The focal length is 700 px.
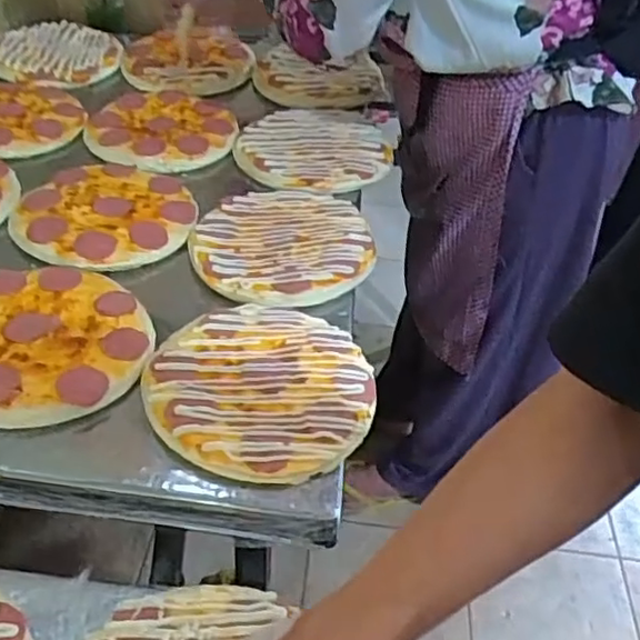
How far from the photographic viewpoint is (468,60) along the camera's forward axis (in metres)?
0.80

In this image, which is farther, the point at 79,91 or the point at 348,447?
the point at 79,91

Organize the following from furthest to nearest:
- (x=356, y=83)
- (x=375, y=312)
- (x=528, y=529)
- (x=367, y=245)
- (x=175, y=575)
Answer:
(x=375, y=312) → (x=356, y=83) → (x=367, y=245) → (x=175, y=575) → (x=528, y=529)

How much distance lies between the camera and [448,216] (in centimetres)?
96.1

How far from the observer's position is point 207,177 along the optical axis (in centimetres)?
90.3

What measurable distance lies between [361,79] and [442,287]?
1.129ft

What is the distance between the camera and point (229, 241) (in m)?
0.77

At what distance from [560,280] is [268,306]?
52.3cm

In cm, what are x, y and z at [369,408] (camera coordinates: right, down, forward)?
(4.2, 7.6, 60.5)

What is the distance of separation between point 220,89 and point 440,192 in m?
0.38

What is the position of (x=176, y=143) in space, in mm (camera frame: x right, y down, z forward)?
(-192, -234, 927)

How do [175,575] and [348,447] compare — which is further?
[175,575]

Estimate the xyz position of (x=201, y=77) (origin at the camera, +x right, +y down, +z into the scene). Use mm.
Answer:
(-183, -376, 1078)

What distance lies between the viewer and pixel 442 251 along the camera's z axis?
0.97 meters

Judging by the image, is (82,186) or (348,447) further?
(82,186)

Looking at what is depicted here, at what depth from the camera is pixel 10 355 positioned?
0.60 metres

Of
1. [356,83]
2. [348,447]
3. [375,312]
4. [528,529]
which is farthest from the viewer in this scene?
[375,312]

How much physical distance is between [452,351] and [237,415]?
0.59m

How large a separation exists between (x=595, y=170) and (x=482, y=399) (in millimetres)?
398

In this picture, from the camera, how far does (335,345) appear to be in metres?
0.65

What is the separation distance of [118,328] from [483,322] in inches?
22.71

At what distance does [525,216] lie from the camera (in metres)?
0.94

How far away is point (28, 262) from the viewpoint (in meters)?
0.75
